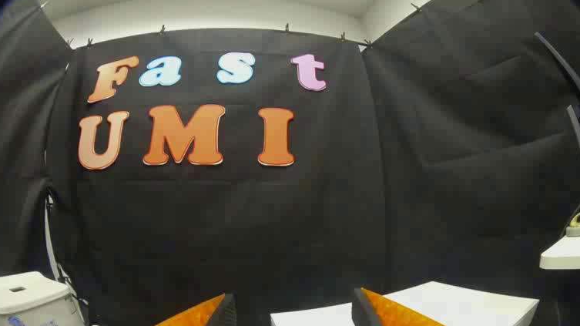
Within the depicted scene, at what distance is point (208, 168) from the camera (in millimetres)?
1126

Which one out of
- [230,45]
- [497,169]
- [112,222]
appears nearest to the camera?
[497,169]

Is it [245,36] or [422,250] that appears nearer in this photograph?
[422,250]

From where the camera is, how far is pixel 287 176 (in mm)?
1199

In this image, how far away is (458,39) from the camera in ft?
2.578

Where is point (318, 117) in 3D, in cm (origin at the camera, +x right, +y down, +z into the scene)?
(14.8, -27.7, 130.6)

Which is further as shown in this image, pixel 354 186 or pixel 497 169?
pixel 354 186

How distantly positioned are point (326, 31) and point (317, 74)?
539 mm

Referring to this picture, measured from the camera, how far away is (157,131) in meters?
1.114

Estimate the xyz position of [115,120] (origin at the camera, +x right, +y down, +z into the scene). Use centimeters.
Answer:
(-90.7, -29.0, 108.8)

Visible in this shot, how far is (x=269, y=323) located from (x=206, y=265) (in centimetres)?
47.7

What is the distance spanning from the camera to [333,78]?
4.593ft

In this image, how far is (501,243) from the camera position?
588 mm

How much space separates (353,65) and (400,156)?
0.743m

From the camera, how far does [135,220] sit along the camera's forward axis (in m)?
1.018

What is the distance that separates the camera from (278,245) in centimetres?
111.8

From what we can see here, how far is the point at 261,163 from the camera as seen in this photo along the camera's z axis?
3.887 feet

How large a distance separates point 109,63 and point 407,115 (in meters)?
1.747

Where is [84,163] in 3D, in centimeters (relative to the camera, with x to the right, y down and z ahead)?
(-109.4, -4.9, 102.2)

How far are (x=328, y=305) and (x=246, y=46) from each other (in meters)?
1.722

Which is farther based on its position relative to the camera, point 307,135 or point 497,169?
point 307,135

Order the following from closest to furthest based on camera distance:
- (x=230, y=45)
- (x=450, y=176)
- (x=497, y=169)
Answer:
(x=497, y=169) → (x=450, y=176) → (x=230, y=45)

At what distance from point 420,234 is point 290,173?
0.689 meters
